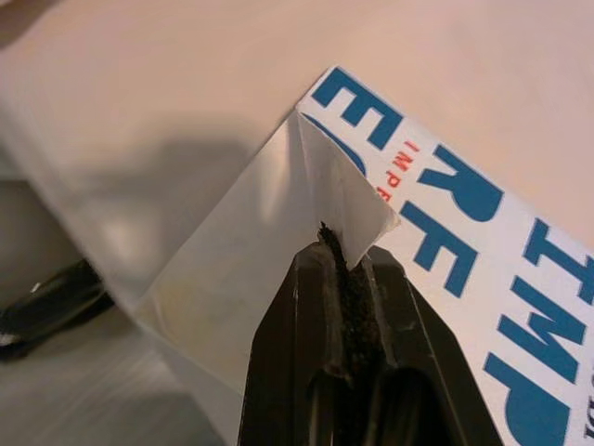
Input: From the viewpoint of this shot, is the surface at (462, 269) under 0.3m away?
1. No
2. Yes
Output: 2. Yes
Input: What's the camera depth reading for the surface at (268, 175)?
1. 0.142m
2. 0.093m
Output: 1. 0.142m
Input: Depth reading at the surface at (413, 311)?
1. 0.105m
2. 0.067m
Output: 2. 0.067m
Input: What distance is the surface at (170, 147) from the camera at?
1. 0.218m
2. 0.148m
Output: 2. 0.148m
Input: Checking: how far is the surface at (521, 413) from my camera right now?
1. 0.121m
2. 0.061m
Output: 1. 0.121m
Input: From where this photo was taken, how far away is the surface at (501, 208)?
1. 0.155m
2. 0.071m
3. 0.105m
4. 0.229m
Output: 1. 0.155m
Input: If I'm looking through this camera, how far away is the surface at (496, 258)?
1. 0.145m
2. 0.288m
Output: 1. 0.145m
